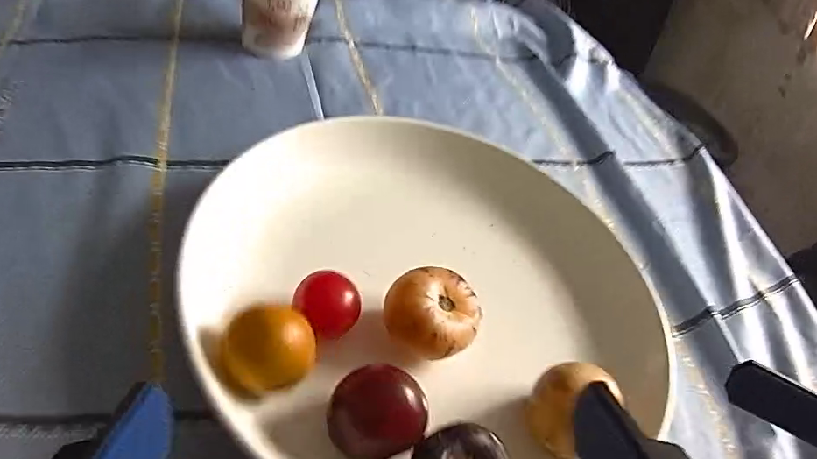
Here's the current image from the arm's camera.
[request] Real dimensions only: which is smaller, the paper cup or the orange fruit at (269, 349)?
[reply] The orange fruit
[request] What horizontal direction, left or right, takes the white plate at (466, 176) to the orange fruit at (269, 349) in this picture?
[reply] Left
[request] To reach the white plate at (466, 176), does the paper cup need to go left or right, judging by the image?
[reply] Right
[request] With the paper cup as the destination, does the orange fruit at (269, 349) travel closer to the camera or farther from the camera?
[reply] Farther
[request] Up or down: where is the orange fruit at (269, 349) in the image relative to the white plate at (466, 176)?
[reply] Down
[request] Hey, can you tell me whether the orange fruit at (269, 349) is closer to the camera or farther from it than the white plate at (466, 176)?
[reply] Closer
